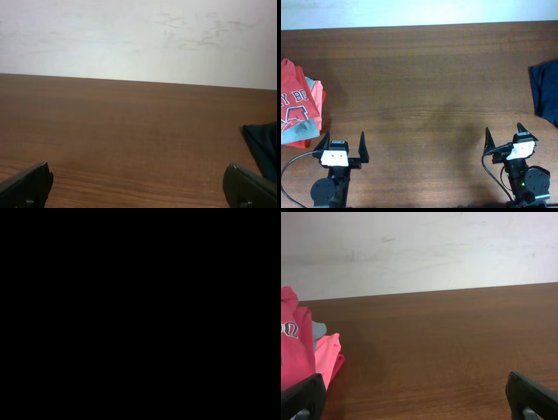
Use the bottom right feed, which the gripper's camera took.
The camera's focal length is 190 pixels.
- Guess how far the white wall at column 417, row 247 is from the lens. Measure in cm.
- 56.1 cm
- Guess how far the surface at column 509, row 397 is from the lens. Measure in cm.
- 9.3 cm
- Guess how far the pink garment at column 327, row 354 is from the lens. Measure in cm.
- 32.3 cm
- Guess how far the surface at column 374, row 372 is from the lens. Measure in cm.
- 32.7 cm
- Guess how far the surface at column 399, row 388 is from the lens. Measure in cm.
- 29.5 cm
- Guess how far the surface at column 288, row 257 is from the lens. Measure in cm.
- 55.1 cm
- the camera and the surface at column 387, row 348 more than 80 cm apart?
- No
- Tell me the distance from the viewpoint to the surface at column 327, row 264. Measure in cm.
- 56.9 cm
